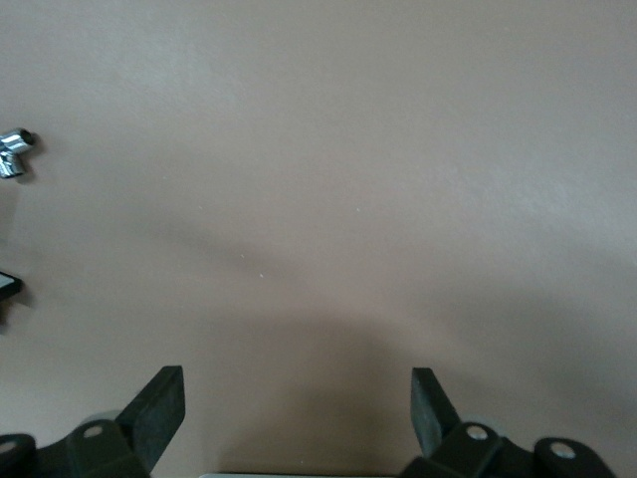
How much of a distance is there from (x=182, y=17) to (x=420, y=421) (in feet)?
1.186

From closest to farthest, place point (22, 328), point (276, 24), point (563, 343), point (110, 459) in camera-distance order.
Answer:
point (110, 459), point (276, 24), point (563, 343), point (22, 328)

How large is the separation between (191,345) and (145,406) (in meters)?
0.277

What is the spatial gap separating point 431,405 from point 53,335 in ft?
1.332

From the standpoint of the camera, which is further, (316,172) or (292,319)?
(292,319)

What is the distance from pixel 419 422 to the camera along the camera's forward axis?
0.440 ft

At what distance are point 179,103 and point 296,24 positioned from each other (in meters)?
0.123

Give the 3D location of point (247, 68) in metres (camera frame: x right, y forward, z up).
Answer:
(-0.065, 0.337, 0.153)

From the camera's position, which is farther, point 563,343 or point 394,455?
point 394,455

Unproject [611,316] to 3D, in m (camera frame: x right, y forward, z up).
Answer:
(0.270, 0.356, -0.068)

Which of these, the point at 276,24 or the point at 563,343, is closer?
the point at 276,24

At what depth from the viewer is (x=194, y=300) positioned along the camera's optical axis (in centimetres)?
37.3

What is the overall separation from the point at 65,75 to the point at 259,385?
34.1 centimetres

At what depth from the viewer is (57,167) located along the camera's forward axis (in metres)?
0.359

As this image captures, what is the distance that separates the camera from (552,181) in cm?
33.9

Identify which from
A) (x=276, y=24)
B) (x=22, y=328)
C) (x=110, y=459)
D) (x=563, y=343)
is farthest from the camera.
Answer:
(x=22, y=328)

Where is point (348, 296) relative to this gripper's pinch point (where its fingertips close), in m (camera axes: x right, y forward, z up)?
(0.036, 0.200, 0.012)

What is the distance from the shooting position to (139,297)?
1.230 ft

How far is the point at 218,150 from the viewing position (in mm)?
349

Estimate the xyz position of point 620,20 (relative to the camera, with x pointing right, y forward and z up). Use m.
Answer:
(0.245, 0.316, 0.183)

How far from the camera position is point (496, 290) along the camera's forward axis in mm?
357

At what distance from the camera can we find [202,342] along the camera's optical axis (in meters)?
0.379

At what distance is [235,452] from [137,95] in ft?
1.188

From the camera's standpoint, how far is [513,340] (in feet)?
1.194

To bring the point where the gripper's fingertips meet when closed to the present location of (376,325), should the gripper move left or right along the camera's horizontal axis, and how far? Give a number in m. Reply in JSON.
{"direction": "right", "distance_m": 0.063}

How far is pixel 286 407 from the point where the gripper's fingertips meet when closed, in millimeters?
246

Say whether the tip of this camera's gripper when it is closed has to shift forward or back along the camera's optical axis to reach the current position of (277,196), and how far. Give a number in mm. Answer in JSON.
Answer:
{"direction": "forward", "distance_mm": 189}
